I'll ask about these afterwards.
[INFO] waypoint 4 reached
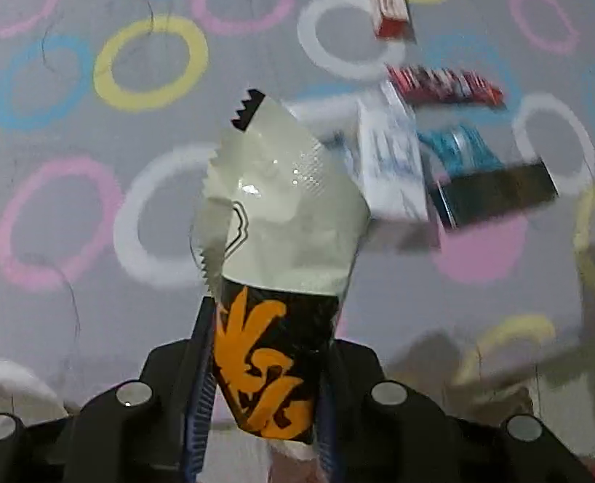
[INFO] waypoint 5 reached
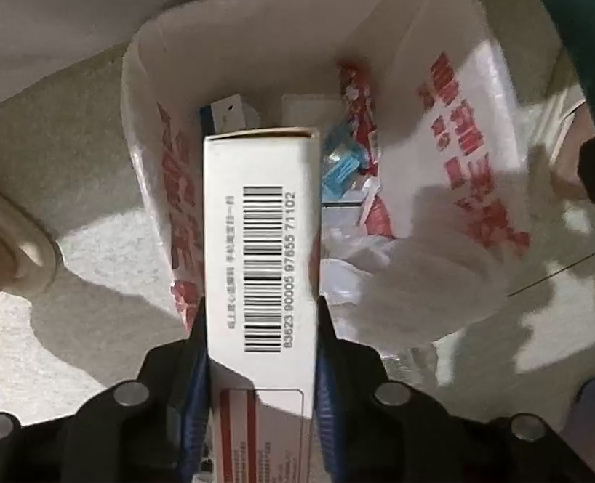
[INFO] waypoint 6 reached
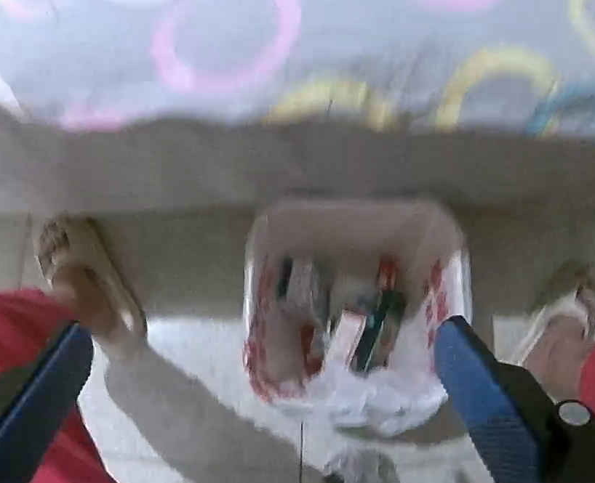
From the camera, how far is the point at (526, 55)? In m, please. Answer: I'd estimate 0.267 meters.
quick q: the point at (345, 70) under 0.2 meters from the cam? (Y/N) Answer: N
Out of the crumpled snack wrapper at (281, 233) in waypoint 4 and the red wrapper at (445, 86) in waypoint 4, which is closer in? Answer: The crumpled snack wrapper is nearer.
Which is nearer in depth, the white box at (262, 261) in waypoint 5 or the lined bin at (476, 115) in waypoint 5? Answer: The white box is closer.
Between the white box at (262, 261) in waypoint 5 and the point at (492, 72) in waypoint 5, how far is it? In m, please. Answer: ~0.227 meters
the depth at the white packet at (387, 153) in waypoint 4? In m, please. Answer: About 0.275 meters from the camera.
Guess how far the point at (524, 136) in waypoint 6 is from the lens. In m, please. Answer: The point at (524, 136) in waypoint 6 sits about 0.300 meters away.
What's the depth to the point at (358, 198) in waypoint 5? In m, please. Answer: Close to 0.440 meters.
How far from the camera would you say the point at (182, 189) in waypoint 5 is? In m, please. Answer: Looks like 0.288 meters.
